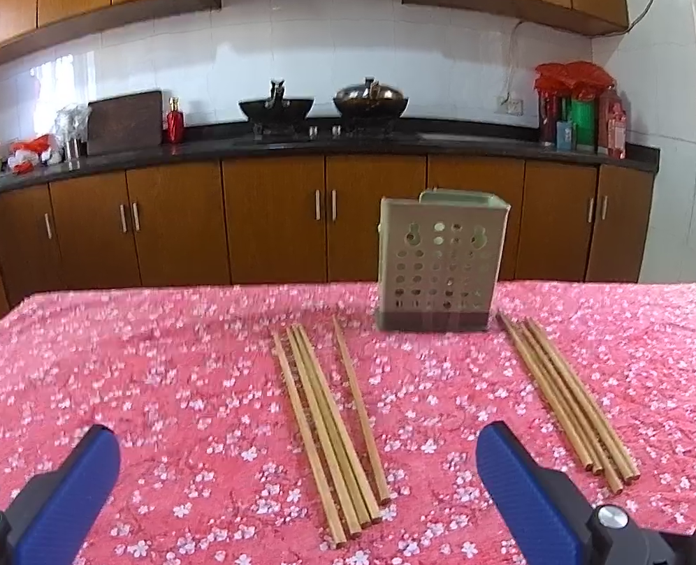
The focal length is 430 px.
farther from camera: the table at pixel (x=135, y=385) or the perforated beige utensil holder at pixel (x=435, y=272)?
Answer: perforated beige utensil holder
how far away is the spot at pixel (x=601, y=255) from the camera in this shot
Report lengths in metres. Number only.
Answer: 1.77
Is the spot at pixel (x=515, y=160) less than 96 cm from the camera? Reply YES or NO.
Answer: NO
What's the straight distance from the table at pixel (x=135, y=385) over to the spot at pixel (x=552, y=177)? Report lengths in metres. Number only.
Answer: 1.74
